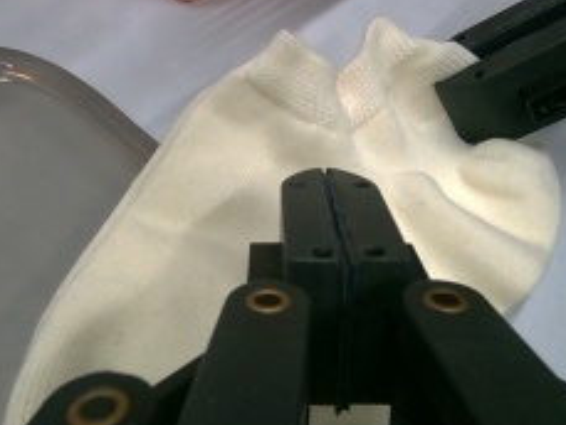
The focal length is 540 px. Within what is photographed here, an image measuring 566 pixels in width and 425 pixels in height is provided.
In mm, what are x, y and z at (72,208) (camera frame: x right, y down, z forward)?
(-48, -1, 120)

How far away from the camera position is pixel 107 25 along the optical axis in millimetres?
152

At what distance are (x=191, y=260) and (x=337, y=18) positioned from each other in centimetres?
10.5

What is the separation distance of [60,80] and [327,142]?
73mm

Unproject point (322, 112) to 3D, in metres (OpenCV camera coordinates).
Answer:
(0.009, -0.022, 0.117)

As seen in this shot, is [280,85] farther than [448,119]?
No

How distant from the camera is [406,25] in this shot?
0.577 ft

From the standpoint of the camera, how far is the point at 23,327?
0.348 feet

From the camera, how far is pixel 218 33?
158 millimetres

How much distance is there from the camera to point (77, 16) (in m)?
0.152

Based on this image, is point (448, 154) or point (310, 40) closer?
point (448, 154)

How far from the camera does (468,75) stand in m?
0.127

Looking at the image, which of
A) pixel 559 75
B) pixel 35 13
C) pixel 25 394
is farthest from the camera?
pixel 35 13

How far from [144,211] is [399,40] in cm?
7.6

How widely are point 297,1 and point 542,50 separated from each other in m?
0.081

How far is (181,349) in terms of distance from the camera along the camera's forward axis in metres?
0.098

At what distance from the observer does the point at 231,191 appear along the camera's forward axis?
107 mm

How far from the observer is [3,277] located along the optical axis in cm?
11.0

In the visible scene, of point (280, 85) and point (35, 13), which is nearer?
point (280, 85)

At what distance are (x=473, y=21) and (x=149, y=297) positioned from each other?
5.85 inches

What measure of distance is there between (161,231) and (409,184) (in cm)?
5.7

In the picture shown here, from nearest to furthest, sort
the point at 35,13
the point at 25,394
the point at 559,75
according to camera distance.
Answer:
1. the point at 25,394
2. the point at 559,75
3. the point at 35,13

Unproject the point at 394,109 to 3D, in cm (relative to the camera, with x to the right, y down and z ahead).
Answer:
(2.8, -2.6, 13.6)
